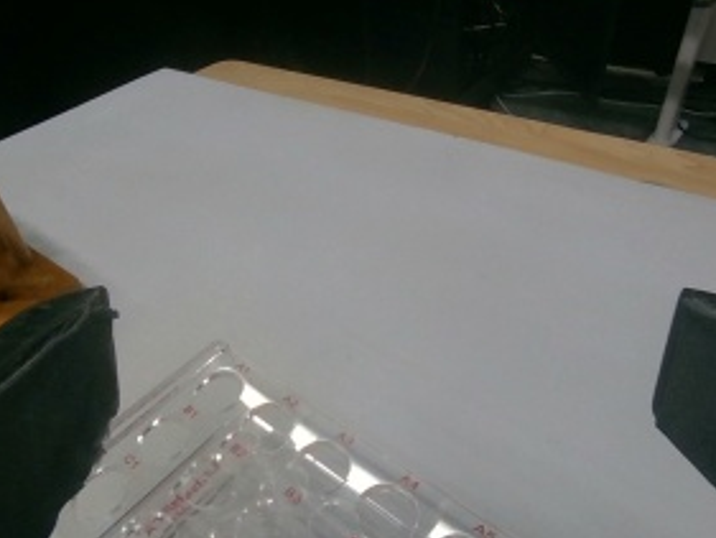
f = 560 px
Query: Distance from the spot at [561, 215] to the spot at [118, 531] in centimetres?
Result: approx. 31.9 centimetres
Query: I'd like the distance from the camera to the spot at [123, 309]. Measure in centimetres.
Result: approx. 33.2 centimetres
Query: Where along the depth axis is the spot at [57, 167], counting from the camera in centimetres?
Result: approx. 48.9 centimetres
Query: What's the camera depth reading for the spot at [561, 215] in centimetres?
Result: approx. 37.4 centimetres
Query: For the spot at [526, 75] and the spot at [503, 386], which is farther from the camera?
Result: the spot at [526, 75]
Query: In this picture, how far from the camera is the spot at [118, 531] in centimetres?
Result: approx. 15.5 centimetres
